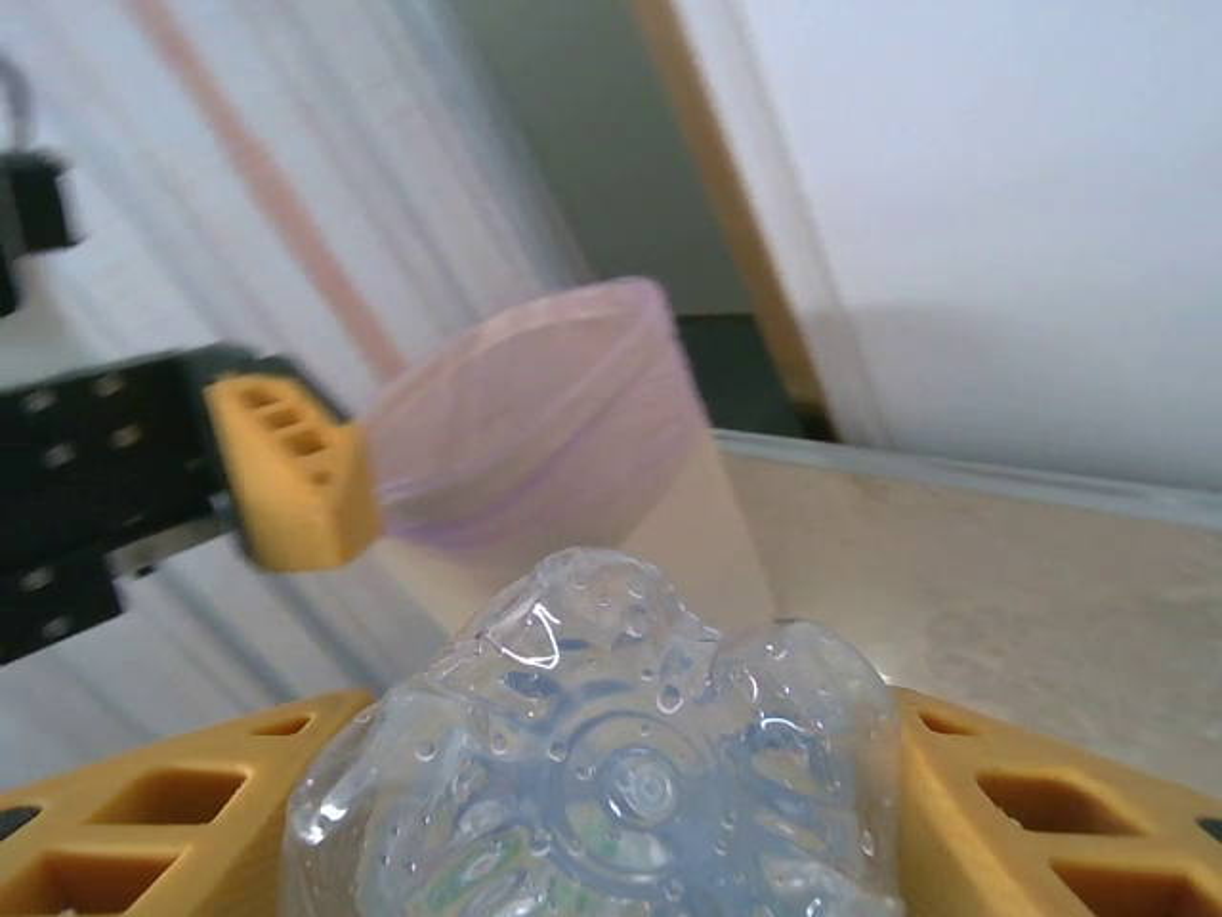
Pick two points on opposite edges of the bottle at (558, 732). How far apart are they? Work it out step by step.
Actual size ≈ 5.6 cm
Opposite edges: (342, 732), (898, 732)
Size in the image = 898 − 342 = 556 px
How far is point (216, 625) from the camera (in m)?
0.749
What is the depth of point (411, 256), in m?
0.822
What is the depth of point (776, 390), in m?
1.025
